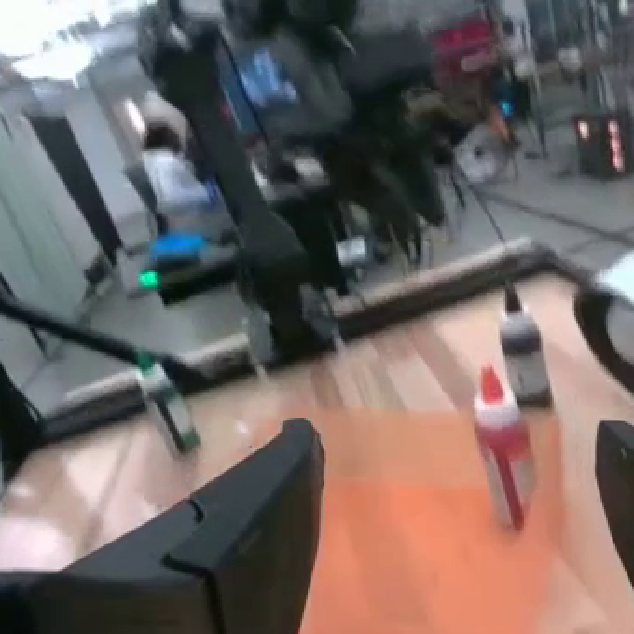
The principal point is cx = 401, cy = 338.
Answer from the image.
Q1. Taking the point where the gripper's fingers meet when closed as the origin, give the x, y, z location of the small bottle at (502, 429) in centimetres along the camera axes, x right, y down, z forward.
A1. (5.3, 3.9, 27.7)

